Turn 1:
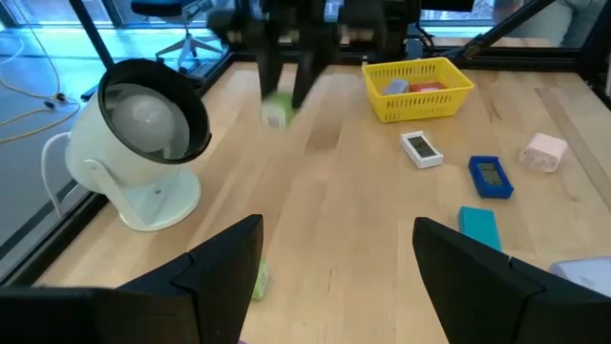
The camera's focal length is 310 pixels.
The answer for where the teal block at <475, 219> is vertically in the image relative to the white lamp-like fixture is down.
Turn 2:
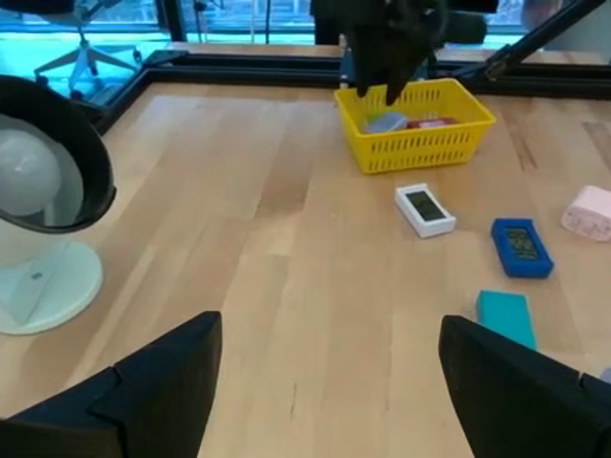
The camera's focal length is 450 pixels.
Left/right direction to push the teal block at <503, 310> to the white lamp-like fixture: left.
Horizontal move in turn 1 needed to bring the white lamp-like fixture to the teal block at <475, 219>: right.
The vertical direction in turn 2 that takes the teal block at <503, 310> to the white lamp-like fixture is up.
